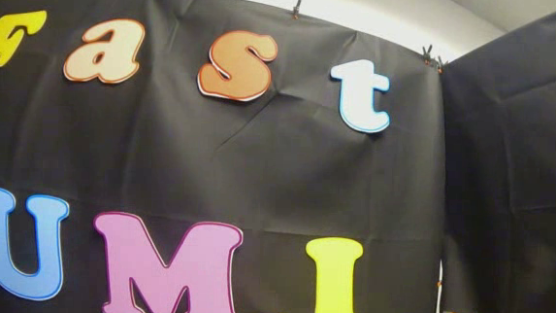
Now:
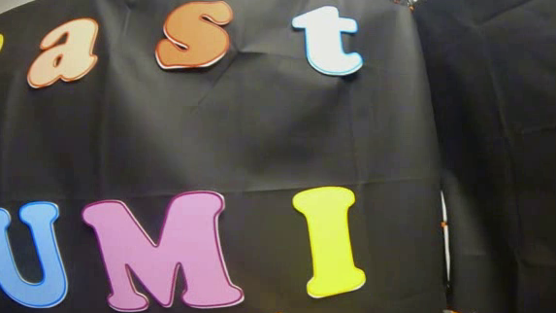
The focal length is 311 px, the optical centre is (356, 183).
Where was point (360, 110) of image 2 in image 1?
[379, 168]
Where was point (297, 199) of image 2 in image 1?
[310, 246]
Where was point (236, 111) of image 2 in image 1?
[267, 151]
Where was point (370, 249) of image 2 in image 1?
[369, 299]
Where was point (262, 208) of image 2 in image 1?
[276, 249]
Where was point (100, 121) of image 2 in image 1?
[131, 131]
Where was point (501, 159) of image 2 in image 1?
[503, 229]
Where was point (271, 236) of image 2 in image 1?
[280, 276]
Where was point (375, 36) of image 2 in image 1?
[403, 96]
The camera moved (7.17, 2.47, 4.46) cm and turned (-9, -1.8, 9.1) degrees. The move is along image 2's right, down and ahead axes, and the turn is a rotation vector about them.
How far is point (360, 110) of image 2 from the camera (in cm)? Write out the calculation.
Match in image 1: (379, 168)
Lens distortion: too large to triangulate
Estimated depth ≈ 91.3 cm
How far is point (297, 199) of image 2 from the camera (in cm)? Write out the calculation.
Match in image 1: (310, 246)
Lens distortion: too large to triangulate
Estimated depth ≈ 77.6 cm
